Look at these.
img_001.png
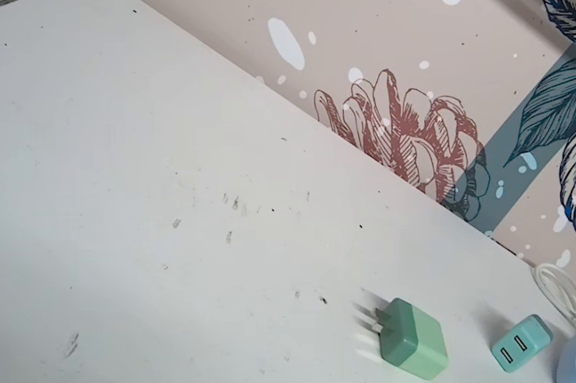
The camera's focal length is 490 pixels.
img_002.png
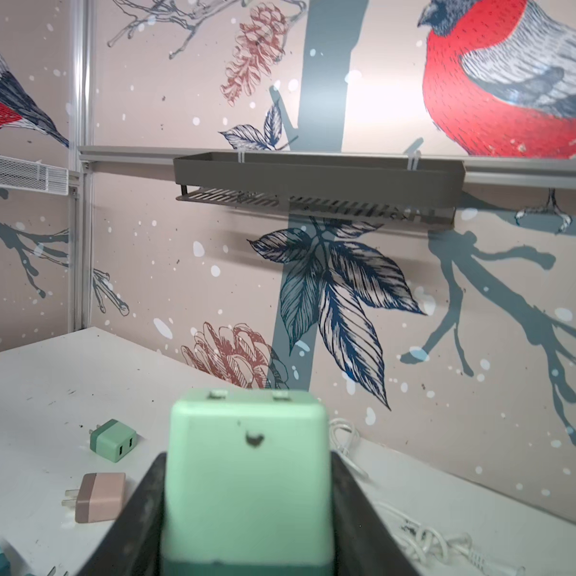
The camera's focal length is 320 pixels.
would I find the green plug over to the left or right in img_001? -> right
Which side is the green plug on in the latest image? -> left
